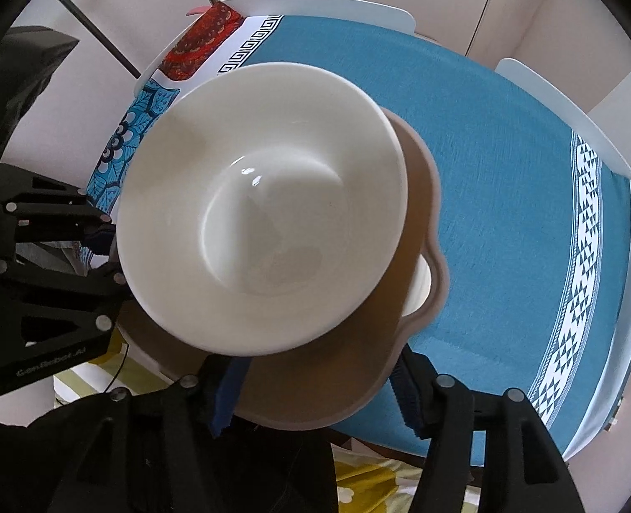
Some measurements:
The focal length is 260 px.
Depth ordering question: the surface at (446, 182) in front of the surface at (449, 393) relative to the camera? Answer yes or no.
no

Going by depth from the camera, is the surface at (146, 180) the nearer one relative to the surface at (501, 424)? Answer yes or no.
no

Okay, the surface at (448, 117) versus the surface at (490, 366): which one's closer to the camera? Answer in a sentence.
The surface at (490, 366) is nearer.

Depth reading at the surface at (469, 209)? Answer in a sentence.
The surface at (469, 209) sits about 187 millimeters away.

What's the length of the vector from the surface at (501, 424) to the surface at (146, 180)? Tell me briefly.
Around 171 millimeters.

What's the distance between the surface at (469, 209) and the surface at (446, 182)? Answer in a sentence.
My estimate is 31 millimeters.

